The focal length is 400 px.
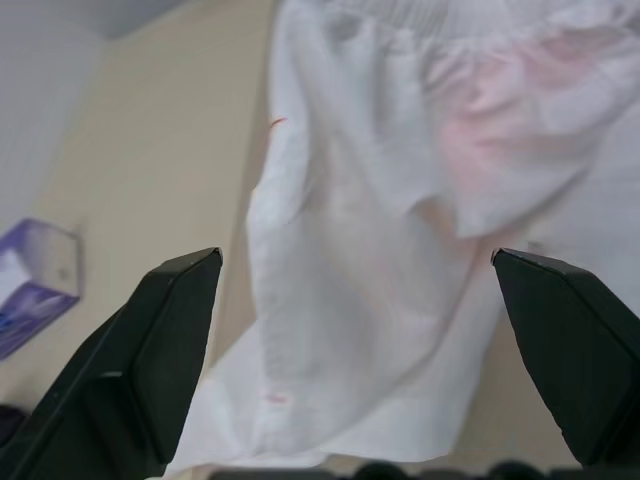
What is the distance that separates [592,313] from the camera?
6.8 centimetres

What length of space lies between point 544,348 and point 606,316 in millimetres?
18

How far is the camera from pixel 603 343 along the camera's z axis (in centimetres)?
6.5

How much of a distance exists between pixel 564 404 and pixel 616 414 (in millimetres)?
13

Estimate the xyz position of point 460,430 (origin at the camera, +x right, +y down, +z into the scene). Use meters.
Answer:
(0.067, 0.088, 0.184)

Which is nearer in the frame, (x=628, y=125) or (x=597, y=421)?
(x=597, y=421)

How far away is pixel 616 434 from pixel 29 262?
1.389ft

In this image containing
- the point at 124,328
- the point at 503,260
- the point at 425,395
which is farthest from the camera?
the point at 425,395

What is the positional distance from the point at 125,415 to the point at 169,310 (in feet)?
0.058

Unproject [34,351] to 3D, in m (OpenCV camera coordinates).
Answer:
(-0.281, 0.110, 0.395)

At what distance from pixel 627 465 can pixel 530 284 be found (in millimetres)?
37

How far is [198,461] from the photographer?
0.245 m

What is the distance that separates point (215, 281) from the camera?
9.7 cm

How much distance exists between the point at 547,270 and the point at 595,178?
17.3cm

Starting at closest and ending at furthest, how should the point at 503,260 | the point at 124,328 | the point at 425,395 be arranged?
the point at 124,328, the point at 503,260, the point at 425,395

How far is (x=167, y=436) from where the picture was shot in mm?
70

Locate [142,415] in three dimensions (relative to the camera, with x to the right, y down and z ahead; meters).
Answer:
(-0.028, 0.028, 0.063)

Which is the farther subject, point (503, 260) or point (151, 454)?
point (503, 260)

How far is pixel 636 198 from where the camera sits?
20.1 cm

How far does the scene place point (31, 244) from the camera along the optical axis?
1.207 ft

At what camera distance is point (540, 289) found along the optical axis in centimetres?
8.4

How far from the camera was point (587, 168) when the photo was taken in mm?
219
